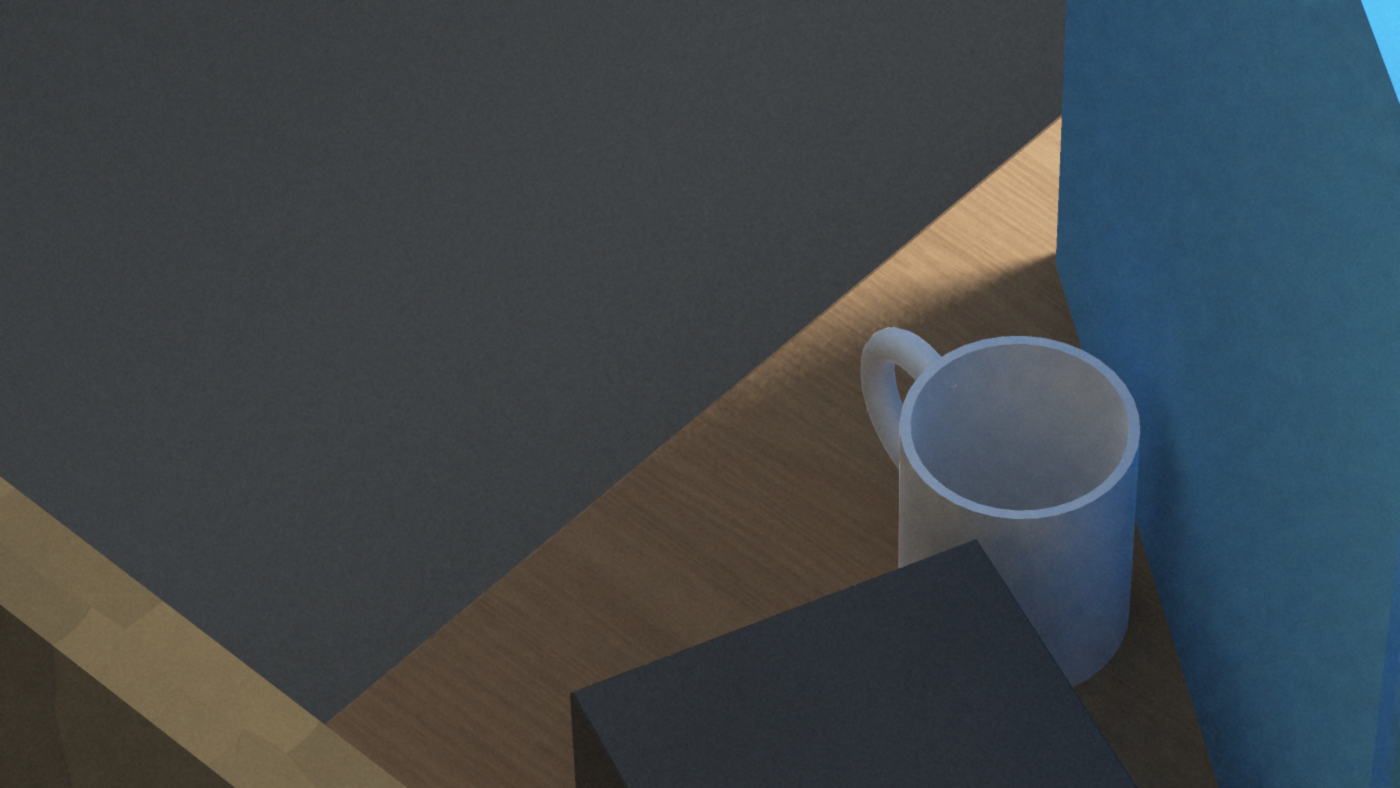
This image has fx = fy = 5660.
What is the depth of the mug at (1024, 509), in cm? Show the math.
Real span ≈ 6.5 cm
Edges: (899, 501), (1134, 516)
Apparent span = √((1134 - 899)² + (516 - 501)²) = 235 px
Distance = focal length · real span / apparent span = 5660 · 6.5 / 235 = 156.6 cm
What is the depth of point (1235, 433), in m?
1.480
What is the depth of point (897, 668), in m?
1.496
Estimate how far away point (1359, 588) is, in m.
1.361
